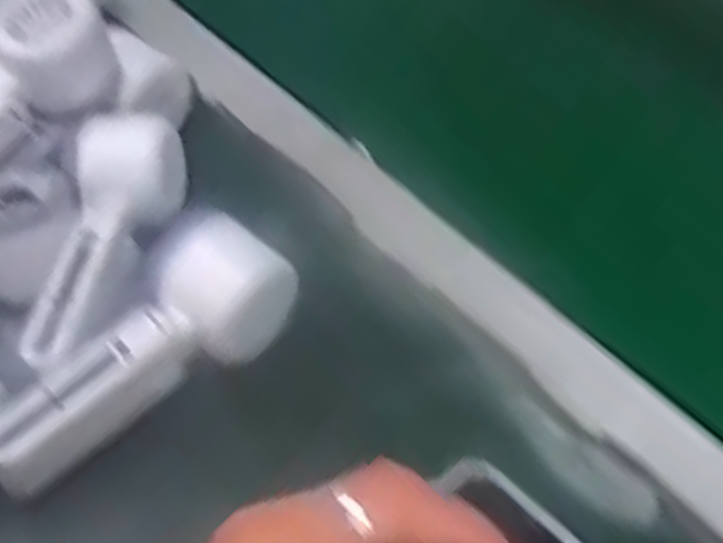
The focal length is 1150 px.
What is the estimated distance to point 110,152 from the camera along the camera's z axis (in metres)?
0.558

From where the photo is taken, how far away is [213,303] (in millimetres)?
527

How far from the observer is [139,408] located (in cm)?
51.4

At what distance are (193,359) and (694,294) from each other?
37.4cm

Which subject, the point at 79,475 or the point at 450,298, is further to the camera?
the point at 450,298

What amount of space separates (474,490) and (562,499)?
1.59 inches

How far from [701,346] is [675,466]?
25.4 cm

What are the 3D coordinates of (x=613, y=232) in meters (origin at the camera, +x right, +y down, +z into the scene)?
(0.154, -0.024, 0.731)

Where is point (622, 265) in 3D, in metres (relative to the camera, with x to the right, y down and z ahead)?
(0.160, -0.004, 0.737)

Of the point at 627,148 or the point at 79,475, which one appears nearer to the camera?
the point at 79,475

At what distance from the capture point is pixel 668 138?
726 millimetres

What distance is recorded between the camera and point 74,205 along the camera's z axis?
55.1 cm

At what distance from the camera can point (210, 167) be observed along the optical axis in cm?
64.9

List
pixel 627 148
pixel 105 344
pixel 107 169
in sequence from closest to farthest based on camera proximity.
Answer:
pixel 105 344
pixel 107 169
pixel 627 148

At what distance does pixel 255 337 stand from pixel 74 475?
0.105 meters

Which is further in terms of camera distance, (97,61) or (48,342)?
(97,61)

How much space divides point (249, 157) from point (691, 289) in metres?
0.299

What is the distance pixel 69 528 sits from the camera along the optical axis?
0.516 meters

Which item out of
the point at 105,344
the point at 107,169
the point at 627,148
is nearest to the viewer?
the point at 105,344

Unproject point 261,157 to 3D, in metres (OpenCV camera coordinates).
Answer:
(-0.058, -0.066, 0.665)

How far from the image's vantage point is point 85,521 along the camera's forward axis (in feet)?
1.696

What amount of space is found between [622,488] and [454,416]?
78 millimetres

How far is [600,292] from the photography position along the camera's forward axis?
0.736 m
